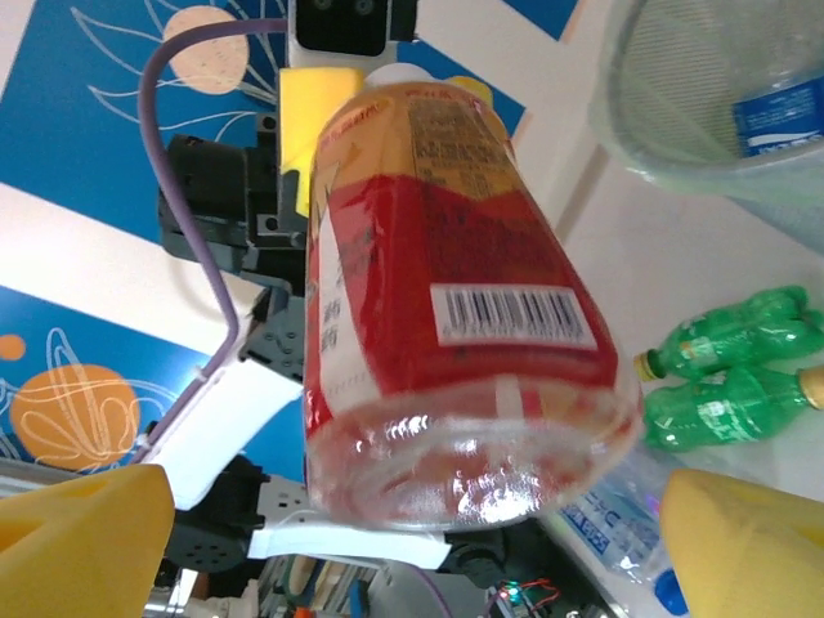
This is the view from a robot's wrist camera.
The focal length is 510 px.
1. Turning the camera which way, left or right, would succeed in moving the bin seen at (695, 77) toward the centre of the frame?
right
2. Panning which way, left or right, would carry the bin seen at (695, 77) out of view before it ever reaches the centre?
left
